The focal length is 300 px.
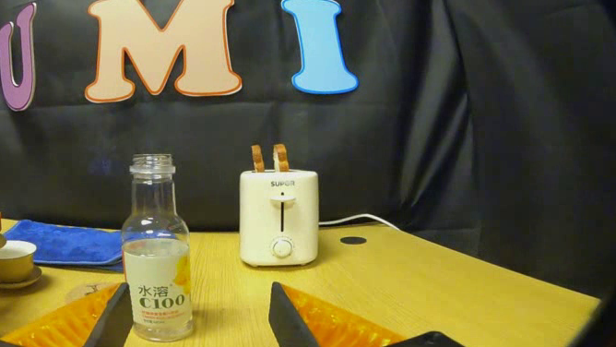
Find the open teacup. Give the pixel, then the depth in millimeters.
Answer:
(10, 261), 206 millimeters

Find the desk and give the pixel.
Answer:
(444,292)

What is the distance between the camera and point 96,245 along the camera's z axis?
403 mm

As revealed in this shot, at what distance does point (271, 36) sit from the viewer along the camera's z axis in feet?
2.180

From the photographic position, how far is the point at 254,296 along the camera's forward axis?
0.368 metres

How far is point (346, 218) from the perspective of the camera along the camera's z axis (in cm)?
77.4

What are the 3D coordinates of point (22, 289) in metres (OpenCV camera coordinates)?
(-0.360, 0.196, 0.226)

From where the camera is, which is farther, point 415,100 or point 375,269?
point 415,100

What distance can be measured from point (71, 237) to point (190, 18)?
64.2cm

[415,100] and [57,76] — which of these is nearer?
[57,76]

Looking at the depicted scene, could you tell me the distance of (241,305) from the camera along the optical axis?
0.338m

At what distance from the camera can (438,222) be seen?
2.736ft

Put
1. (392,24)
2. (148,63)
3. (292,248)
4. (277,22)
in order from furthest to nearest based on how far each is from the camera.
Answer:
(392,24) → (277,22) → (148,63) → (292,248)

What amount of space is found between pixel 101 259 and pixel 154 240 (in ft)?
0.856

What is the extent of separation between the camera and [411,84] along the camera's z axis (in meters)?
0.778

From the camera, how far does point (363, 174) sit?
2.500 feet

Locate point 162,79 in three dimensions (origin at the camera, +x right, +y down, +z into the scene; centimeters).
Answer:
(-32.7, -25.3, 59.2)

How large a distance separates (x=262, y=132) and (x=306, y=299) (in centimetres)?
58.7

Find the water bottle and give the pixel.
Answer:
(158, 250)

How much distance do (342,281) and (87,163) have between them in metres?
0.641
